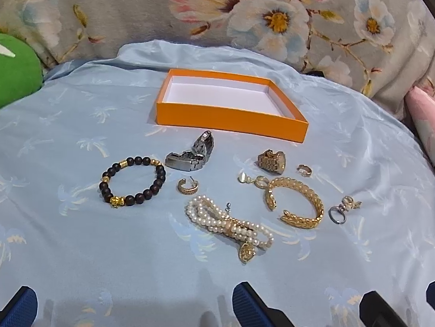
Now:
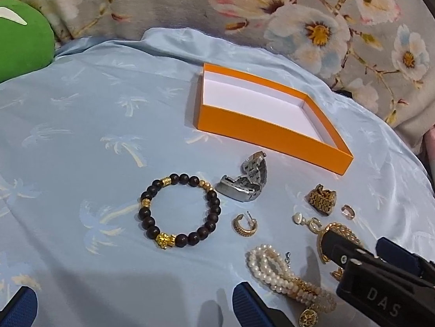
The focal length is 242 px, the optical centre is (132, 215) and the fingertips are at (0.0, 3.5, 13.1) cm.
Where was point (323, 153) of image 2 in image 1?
[279, 125]
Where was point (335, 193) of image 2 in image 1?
[282, 154]
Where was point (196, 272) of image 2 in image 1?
[140, 221]
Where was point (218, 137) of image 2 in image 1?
[175, 128]
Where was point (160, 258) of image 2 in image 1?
[112, 214]
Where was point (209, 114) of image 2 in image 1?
[166, 110]
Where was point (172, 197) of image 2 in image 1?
[127, 173]
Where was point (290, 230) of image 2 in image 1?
[235, 188]
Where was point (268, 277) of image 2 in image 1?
[202, 220]
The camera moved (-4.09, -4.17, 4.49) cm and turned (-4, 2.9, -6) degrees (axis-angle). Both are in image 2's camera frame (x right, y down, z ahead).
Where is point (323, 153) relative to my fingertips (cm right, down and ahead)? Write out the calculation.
In image 1: (279, 125)
Lens distortion: too large to triangulate
Estimated depth ≈ 21.1 cm
Right of the camera ≈ 22.4 cm
Down from the camera ≈ -7.3 cm
Offset = (right, down, depth) - fingertips = (22.4, -7.3, 21.1) - (0.0, 3.5, 13.1) = (22.4, -10.8, 8.0) cm
Would the fingertips close on that exact spot? no
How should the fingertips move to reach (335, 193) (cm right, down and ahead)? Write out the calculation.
In image 1: (282, 154)
Lens distortion: too large to triangulate
Estimated depth ≈ 16.7 cm
Right of the camera ≈ 19.0 cm
Down from the camera ≈ -2.0 cm
Offset = (right, down, depth) - fingertips = (19.0, -2.0, 16.7) - (0.0, 3.5, 13.1) = (19.0, -5.5, 3.6) cm
Would the fingertips close on that exact spot? no
